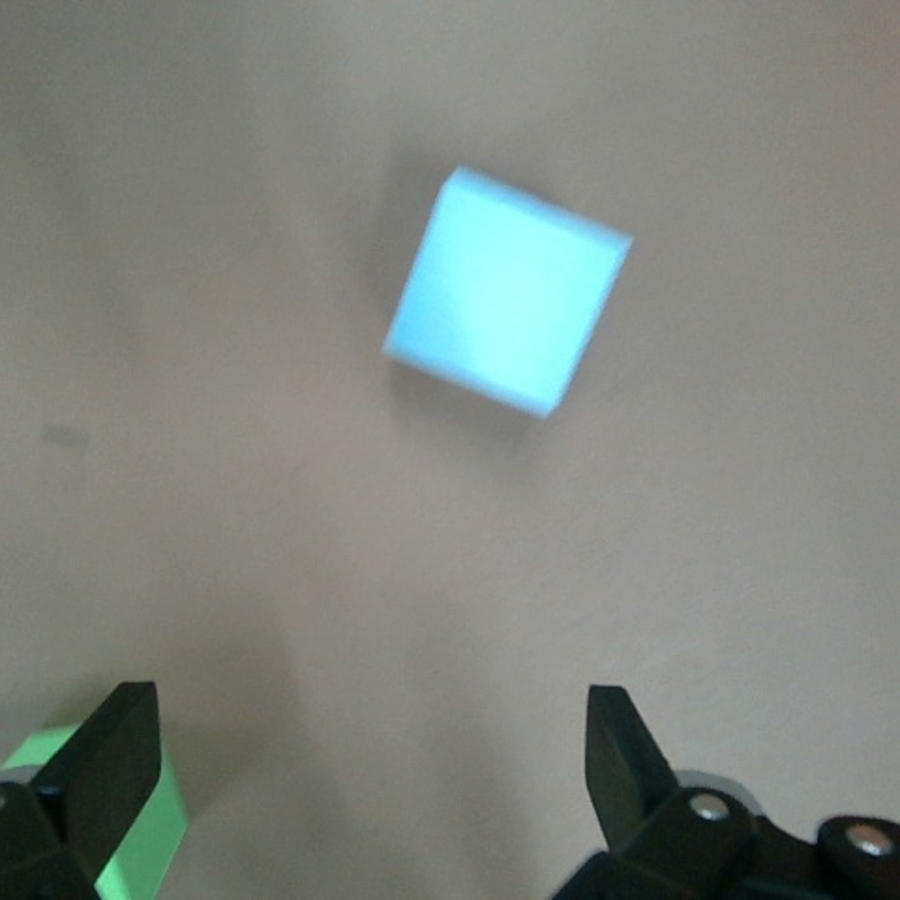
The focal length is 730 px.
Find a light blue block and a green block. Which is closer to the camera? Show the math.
Light blue block: at (507, 291), depth: about 23.3 cm
Green block: at (150, 844), depth: about 30.5 cm
Comparison: 23.3 < 30.5
Closer: light blue block
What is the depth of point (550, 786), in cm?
33.8
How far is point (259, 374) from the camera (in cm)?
29.8
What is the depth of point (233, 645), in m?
0.324
